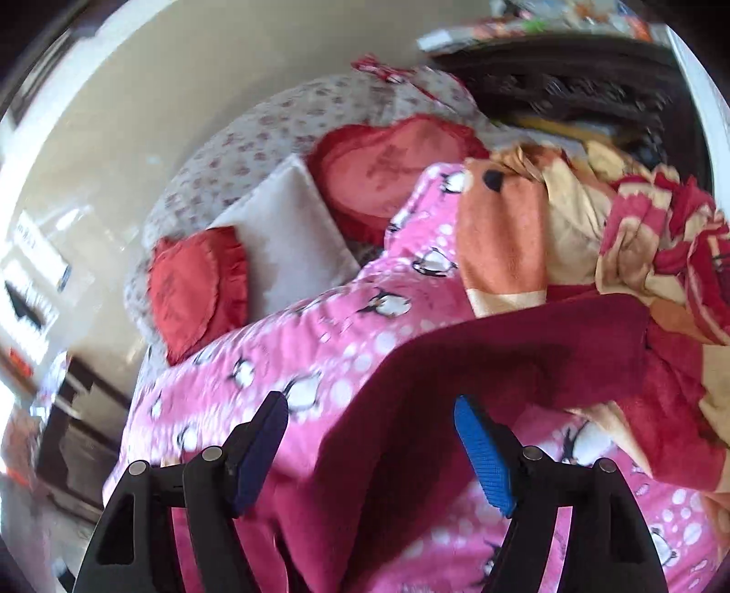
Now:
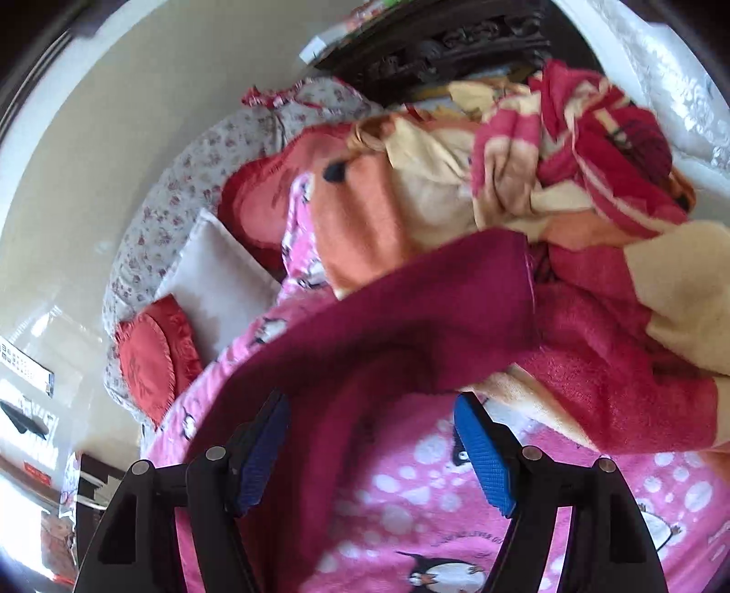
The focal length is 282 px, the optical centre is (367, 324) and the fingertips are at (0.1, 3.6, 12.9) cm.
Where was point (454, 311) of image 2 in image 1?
[581, 349]
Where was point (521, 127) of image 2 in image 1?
[651, 216]
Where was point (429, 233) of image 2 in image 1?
[557, 268]
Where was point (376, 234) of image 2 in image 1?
[521, 253]
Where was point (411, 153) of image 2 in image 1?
[567, 196]
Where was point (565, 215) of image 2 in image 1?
[665, 301]
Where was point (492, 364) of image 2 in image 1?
[602, 396]
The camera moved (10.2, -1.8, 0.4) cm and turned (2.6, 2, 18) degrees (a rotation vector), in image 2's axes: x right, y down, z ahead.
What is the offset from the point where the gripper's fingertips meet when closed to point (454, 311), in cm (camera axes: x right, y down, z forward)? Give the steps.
In image 1: (581, 349)
Lens distortion: too large to triangulate
Depth by eye ≈ 14.8 cm
Right of the camera ≈ 4.8 cm
Down from the camera ≈ -0.7 cm
Offset = (right, down, depth) - fingertips = (4.8, -0.7, 14.8) - (0.1, 3.6, 12.9) = (4.7, -4.3, 1.9) cm
Between the fingers? no
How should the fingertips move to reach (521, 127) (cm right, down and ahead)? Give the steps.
In image 1: (651, 216)
Lens distortion: too large to triangulate
Depth by eye ≈ 16.3 cm
Right of the camera ≈ 12.7 cm
Down from the camera ≈ -16.2 cm
Offset = (right, down, depth) - fingertips = (12.7, -16.2, 16.3) - (0.1, 3.6, 12.9) = (12.6, -19.8, 3.4) cm
Between the fingers? no
